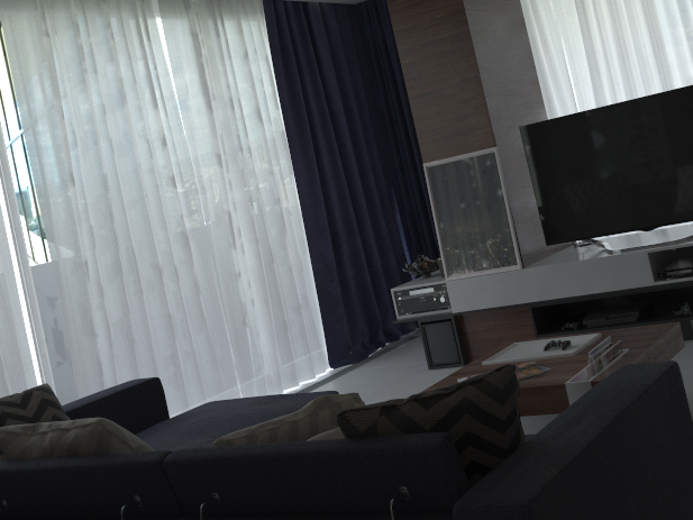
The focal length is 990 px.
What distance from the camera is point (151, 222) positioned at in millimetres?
5643

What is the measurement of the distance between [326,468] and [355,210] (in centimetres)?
505

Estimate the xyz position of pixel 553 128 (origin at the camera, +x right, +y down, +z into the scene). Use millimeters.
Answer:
(1163, -734, 5490)

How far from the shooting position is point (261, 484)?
2417 mm

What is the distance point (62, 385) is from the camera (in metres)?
5.39

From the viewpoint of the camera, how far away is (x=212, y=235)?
608 centimetres

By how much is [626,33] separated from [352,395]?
4.71m

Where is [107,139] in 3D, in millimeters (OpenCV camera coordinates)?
(-1311, -664, 5519)

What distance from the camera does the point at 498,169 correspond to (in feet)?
18.2

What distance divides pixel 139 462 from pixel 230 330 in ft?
11.5

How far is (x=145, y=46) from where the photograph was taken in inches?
229

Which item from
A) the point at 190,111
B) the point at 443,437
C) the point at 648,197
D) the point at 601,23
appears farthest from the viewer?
the point at 601,23

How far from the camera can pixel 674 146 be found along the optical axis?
16.8 feet

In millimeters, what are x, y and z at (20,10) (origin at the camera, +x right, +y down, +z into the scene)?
(-1697, -1299, 5179)

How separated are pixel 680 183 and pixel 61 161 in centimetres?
324

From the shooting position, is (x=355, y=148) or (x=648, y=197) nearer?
(x=648, y=197)

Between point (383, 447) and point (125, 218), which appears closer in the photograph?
point (383, 447)

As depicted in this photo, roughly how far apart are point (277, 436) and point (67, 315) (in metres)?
2.92

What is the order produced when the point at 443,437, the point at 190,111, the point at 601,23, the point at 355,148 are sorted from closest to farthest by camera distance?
the point at 443,437 → the point at 190,111 → the point at 601,23 → the point at 355,148

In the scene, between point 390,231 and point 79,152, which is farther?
point 390,231

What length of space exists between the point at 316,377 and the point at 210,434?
102 inches

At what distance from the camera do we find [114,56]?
557 cm

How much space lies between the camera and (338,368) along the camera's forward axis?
6.83 m
